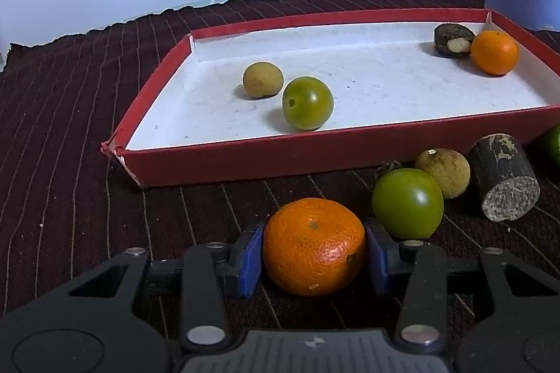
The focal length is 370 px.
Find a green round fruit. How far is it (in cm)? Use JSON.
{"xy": [407, 203], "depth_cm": 15.1}
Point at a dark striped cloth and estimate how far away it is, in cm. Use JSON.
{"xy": [49, 181], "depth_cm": 21.8}
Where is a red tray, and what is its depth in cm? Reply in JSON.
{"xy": [366, 143], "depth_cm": 19.3}
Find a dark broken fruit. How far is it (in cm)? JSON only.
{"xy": [453, 39], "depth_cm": 30.2}
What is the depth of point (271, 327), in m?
0.132
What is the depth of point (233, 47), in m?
0.342
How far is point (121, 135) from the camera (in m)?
0.202
